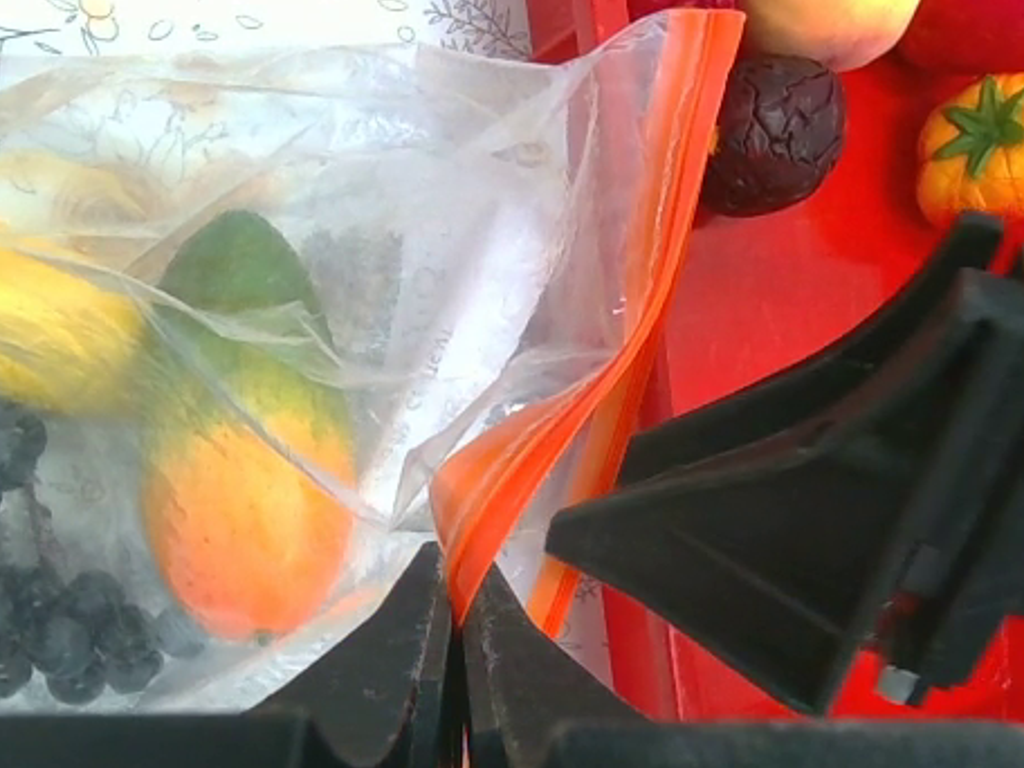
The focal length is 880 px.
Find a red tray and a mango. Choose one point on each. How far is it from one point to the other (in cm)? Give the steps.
Red tray: pixel (780, 284), depth ≈ 40.7 cm
Mango: pixel (245, 430), depth ≈ 24.1 cm
Difference across the image ≈ 21.9 cm
Depth difference = 40.7 - 24.1 = 16.6 cm
Total distance = √(difference across the image² + depth difference²) = √(21.9² + 16.6²) = 27.5 cm
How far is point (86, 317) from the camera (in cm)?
24.5
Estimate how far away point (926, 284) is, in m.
0.21
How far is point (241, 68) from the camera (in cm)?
31.2
